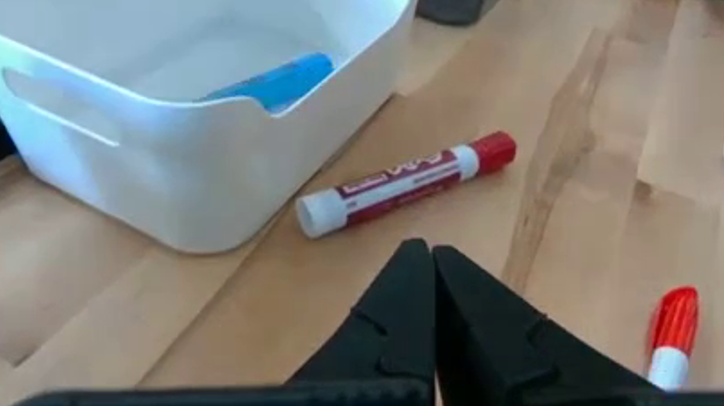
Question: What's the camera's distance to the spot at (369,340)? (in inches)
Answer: It's about 2.7 in away.

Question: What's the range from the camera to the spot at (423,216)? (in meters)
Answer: 0.272 m or so.

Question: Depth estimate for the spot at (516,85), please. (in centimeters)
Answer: 36.6 cm.

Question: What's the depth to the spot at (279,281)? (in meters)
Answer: Somewhere near 0.238 m.

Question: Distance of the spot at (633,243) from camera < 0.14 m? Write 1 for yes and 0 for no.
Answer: 0

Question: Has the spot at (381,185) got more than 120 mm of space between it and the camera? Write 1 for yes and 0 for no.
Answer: 1

